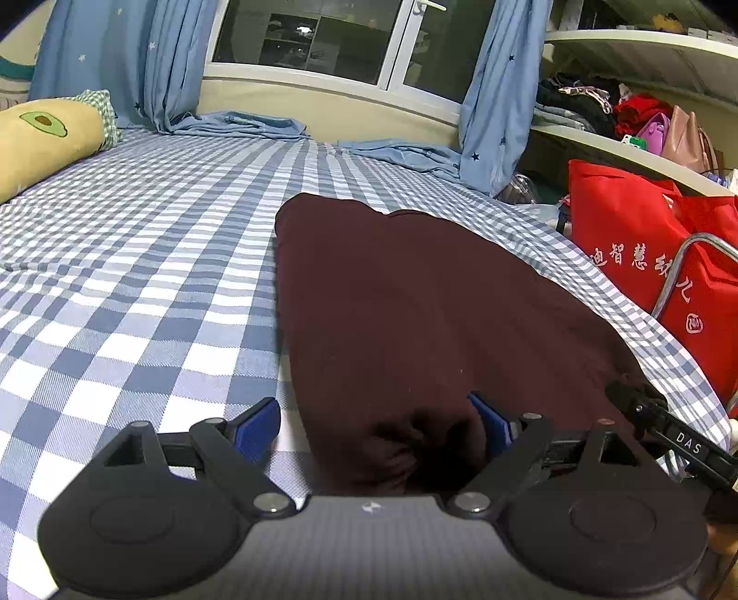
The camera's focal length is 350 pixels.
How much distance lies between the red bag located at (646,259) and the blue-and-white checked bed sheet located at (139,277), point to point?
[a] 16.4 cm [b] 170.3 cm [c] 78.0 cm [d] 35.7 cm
c
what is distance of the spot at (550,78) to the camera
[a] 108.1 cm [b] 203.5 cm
a
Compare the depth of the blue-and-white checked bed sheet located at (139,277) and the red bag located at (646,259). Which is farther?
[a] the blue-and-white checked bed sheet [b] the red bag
b
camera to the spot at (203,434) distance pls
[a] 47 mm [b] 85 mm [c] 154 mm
b
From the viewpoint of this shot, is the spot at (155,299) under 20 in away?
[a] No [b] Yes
b
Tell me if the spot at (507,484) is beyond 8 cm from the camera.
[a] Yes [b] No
b
